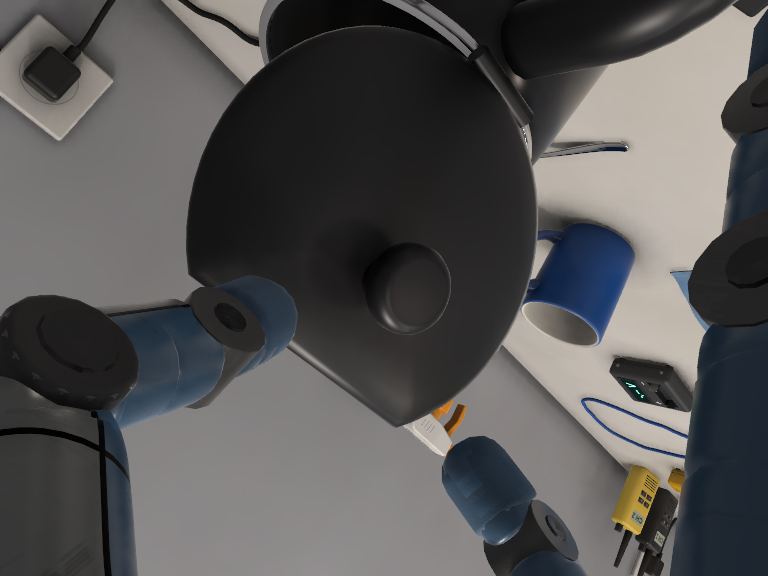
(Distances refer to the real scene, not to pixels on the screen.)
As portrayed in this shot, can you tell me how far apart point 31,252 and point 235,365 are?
59.3cm

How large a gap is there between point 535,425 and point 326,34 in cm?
100.4

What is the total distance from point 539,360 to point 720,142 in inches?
22.78

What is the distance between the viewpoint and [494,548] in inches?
4.83

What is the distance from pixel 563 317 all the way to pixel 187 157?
1.437 feet

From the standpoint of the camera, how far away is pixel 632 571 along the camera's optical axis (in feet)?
4.224

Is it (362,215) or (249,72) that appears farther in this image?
(249,72)

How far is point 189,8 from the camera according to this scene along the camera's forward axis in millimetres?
610

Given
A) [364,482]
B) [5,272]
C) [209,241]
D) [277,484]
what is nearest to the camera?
[209,241]

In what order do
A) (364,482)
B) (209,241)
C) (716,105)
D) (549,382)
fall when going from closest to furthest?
(209,241) < (716,105) < (364,482) < (549,382)

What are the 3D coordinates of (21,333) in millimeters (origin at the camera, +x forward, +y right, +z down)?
(61, -36, 5)

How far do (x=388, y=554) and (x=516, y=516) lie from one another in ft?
2.742

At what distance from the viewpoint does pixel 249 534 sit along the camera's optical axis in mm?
748

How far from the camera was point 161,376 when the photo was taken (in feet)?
0.246

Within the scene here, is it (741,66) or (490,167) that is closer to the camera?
(490,167)

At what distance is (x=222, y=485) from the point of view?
28.45 inches

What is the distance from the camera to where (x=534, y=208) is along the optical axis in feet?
0.668

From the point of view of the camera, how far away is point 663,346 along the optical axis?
0.713 m

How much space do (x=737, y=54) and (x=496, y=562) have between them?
14.18 inches

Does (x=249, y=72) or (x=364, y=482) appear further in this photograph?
(x=364, y=482)

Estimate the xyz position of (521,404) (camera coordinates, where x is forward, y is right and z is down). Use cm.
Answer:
(104.4, 23.5, 19.9)

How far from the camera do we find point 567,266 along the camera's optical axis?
0.559m

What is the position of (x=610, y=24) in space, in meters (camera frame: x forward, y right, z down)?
(0.163, 0.060, -0.070)
